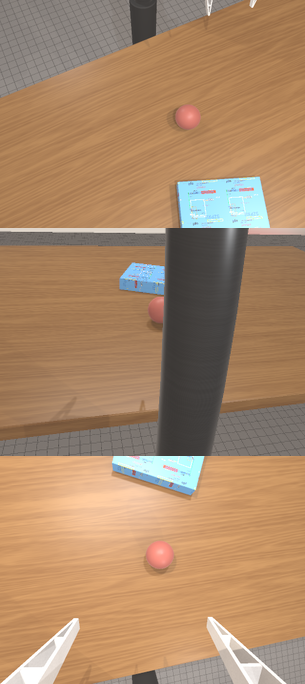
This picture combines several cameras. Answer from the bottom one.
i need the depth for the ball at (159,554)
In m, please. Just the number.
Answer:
0.415
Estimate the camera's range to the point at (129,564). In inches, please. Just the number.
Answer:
18.6
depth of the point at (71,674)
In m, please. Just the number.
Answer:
0.465
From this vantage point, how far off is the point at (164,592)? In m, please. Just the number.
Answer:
0.488
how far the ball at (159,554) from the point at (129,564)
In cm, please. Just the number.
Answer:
9.5
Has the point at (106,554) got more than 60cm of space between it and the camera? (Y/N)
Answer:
N
